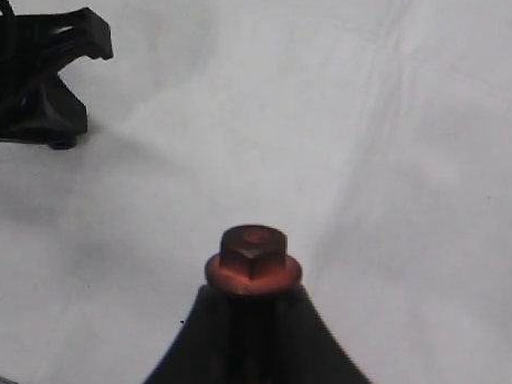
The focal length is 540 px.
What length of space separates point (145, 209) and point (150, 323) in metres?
0.072

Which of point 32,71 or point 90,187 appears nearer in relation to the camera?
point 32,71

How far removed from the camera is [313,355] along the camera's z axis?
87 millimetres

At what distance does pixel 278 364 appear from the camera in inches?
3.67

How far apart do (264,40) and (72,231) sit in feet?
0.606

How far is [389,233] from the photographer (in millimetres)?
372

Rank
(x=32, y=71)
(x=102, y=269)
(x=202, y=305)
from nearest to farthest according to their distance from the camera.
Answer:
(x=202, y=305) < (x=32, y=71) < (x=102, y=269)

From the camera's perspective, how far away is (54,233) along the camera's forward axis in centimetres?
35.4

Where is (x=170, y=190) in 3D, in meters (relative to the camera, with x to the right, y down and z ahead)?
(-0.058, -0.001, 0.363)

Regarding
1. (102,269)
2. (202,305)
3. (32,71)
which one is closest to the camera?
(202,305)

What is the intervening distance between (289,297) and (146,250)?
0.264 meters

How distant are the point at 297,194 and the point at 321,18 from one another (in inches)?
5.08

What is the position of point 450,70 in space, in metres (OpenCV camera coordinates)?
(0.140, -0.088, 0.389)

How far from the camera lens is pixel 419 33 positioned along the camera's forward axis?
1.279ft

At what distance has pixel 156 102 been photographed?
369mm

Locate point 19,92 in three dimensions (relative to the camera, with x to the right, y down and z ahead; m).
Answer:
(-0.113, -0.048, 0.258)

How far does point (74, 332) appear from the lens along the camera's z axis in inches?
13.69

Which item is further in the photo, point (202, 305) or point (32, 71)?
point (32, 71)

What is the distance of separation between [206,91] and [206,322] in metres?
0.292

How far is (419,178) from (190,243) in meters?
0.163

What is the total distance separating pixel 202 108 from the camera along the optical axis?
371mm

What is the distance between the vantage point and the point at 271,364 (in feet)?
0.334
